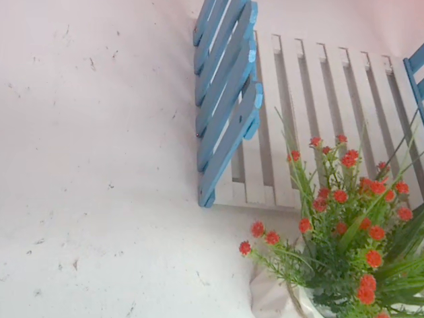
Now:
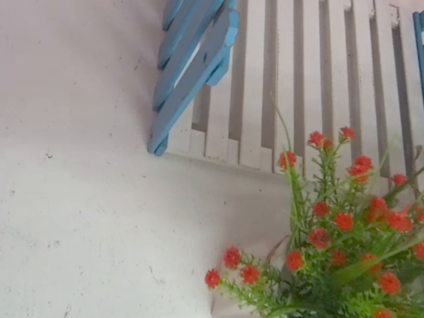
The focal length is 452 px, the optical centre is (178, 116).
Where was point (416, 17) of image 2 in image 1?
[406, 62]
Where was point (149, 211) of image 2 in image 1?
[192, 227]
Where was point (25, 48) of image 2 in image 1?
[88, 107]
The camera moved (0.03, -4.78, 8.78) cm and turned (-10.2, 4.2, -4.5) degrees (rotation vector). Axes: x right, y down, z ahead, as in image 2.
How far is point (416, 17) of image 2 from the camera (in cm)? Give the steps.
Same point in image 1: (406, 62)
Lens distortion: small, but non-square pixels can throw off triangulation
Depth by eye ≈ 50.6 cm
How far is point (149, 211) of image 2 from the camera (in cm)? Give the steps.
Same point in image 1: (192, 227)
Lens distortion: small, but non-square pixels can throw off triangulation
Depth by eye ≈ 34.5 cm
